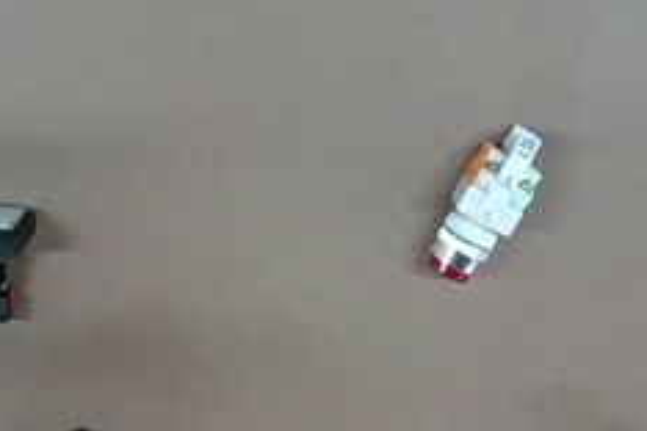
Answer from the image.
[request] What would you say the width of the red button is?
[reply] 1.4 inches
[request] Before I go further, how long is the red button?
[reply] It's about 3.3 inches long.
